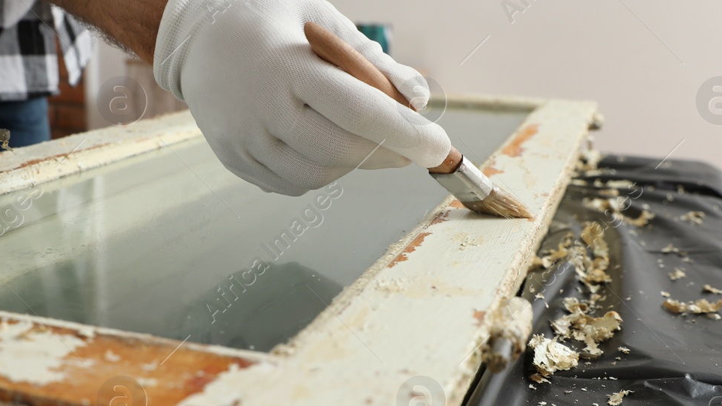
Input: Please work out how wide the white cotton glove is. I need it in cm. Answer in a sentence.
Output: The true width of the white cotton glove is 10.4 centimetres.
Input: Guess how far the glove cuff is from the lens. I need it in cm. Answer in a sentence.
Output: The distance from the camera to the glove cuff is 47.5 centimetres.
Input: What's the camera depth reading for the paint brush? I need it in cm. Answer in a sentence.
Output: The range from the camera to the paint brush is 46.1 centimetres.
